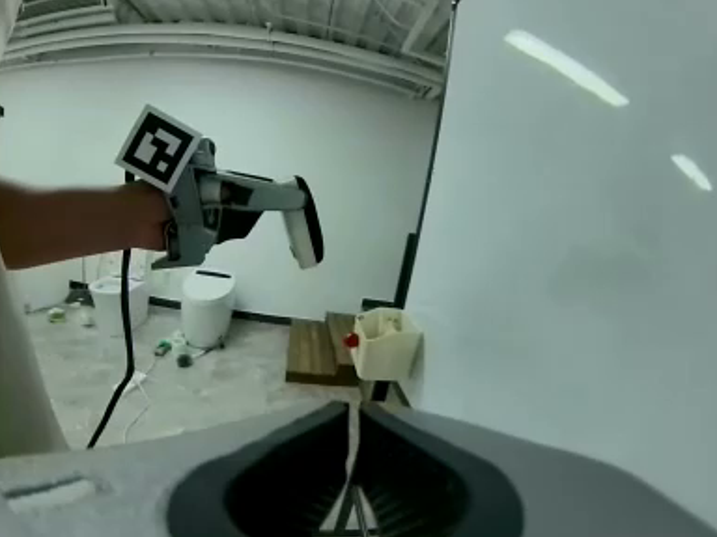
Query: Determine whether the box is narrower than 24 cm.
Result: yes
